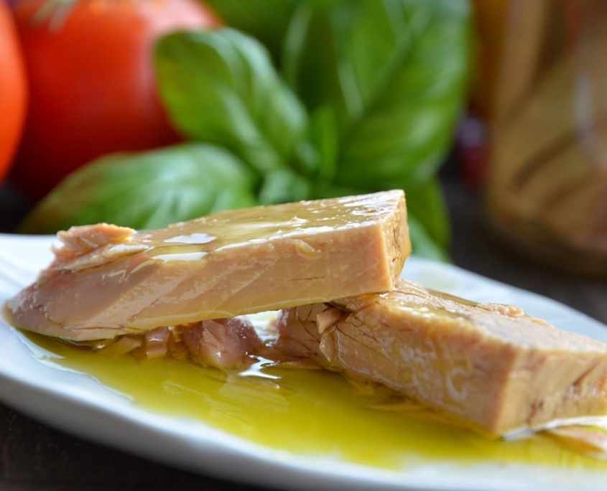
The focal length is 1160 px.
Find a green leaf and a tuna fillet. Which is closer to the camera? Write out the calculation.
Green leaf: pixel (146, 189), depth ≈ 30.3 cm
Tuna fillet: pixel (217, 268), depth ≈ 22.4 cm
Depths: 22.4 < 30.3
Closer to the camera: tuna fillet
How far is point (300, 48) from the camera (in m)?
0.370
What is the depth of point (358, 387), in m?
0.225
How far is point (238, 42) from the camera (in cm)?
32.7
